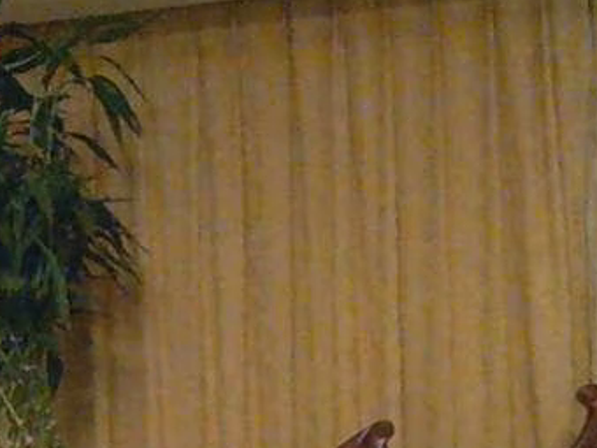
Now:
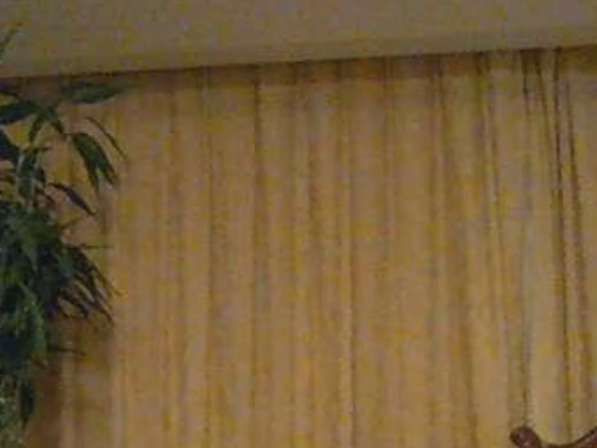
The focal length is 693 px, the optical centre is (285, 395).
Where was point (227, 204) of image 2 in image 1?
[260, 151]
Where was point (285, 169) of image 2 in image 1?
[322, 109]
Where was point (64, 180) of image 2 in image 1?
[84, 129]
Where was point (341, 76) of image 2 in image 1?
[381, 2]
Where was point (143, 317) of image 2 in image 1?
[175, 276]
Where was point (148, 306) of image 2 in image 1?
[180, 264]
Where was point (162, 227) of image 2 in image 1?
[192, 179]
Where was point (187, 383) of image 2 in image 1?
[223, 345]
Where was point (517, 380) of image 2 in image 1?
[581, 333]
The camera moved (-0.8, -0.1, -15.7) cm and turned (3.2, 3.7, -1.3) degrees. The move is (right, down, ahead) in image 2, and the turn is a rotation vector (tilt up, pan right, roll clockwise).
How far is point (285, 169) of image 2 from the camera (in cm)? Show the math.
Match in image 1: (322, 109)
Lens distortion: small
Without the rotation = (322, 109) rotated by (-3.2, -3.7, 1.3) degrees = (283, 154)
Disparity in y = 154 - 169 = -15 px
Pixels from centre = 154 - 395 = -241 px
Depth = (focal length * move down - pixels from centre * move ahead) / disparity = (693 * (-0.1) - (-241) * (-15.7)) / (-15) = (-69.3 - 3783.7) / (-15) = -3853 / (-15) = 256.9 cm
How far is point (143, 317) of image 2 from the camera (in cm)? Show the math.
Match in image 1: (175, 276)
Lens distortion: small
Without the rotation = (175, 276) rotated by (-3.2, -3.7, 1.3) degrees = (132, 311)
Disparity in x = 132 - 143 = -11 px
Pixels from centre = 132 - 285 = -153 px
Depth = (focal length * move right - pixels from centre * move ahead) / disparity = (693 * (-0.8) - (-153) * (-15.7)) / (-11) = (-554.4 - 2402.1) / (-11) = -2956.5 / (-11) = 268.8 cm
